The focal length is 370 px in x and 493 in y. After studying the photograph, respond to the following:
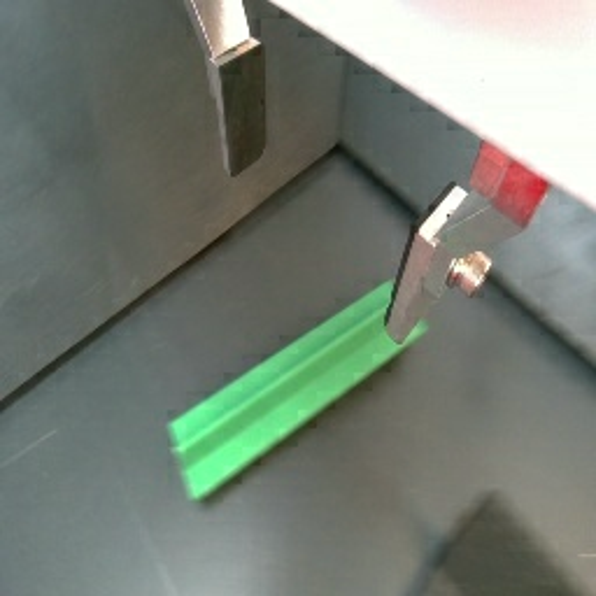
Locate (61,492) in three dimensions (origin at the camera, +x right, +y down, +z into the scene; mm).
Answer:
(-124, 78, 196)

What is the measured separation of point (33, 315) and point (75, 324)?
0.87 inches

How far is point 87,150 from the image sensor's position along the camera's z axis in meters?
0.222

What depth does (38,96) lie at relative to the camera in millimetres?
208

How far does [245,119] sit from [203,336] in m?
0.132

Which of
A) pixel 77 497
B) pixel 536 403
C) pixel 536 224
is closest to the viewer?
pixel 77 497

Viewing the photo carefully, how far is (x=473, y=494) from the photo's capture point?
7.91 inches

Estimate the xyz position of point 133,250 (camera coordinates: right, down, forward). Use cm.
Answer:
(-10.4, -2.5, 24.1)

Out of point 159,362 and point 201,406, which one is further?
point 159,362

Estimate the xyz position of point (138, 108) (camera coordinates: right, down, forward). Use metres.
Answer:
(-0.099, -0.094, 0.236)

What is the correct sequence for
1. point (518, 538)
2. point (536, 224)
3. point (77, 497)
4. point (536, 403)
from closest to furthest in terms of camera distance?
point (518, 538) → point (77, 497) → point (536, 403) → point (536, 224)

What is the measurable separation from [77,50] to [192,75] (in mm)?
69

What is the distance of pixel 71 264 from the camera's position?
0.730ft

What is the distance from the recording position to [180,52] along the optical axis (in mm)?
246

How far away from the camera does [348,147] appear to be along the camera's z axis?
0.322 m

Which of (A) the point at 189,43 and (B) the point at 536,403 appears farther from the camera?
(A) the point at 189,43

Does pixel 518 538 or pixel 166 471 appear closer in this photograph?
pixel 518 538

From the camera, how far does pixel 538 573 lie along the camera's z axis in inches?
6.12

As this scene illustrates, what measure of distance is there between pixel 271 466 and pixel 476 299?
17.1cm

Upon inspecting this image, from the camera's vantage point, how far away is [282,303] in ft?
0.837

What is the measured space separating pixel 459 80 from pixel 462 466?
0.612ft

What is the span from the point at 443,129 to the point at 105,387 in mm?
276

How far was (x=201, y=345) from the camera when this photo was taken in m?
0.239
